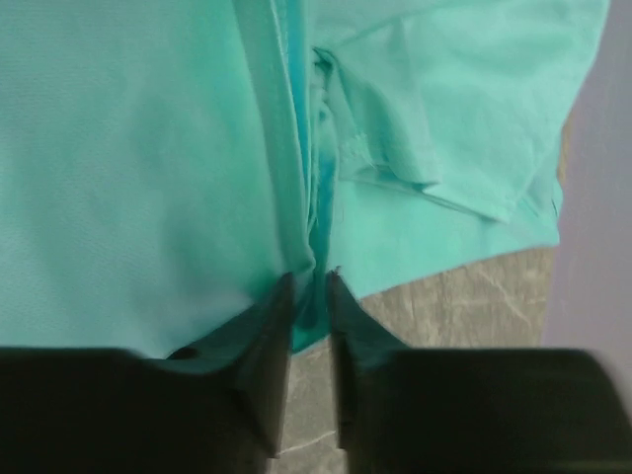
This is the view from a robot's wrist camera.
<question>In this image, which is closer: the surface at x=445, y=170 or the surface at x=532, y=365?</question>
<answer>The surface at x=532, y=365.</answer>
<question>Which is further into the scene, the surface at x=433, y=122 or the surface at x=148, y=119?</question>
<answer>The surface at x=433, y=122.</answer>
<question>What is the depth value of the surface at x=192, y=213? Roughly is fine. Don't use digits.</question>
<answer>One hundred forty-six millimetres.</answer>
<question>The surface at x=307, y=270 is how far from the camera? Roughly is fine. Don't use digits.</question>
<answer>One hundred seventy millimetres.</answer>
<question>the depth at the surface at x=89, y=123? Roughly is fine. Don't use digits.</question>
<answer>One hundred twenty millimetres.</answer>
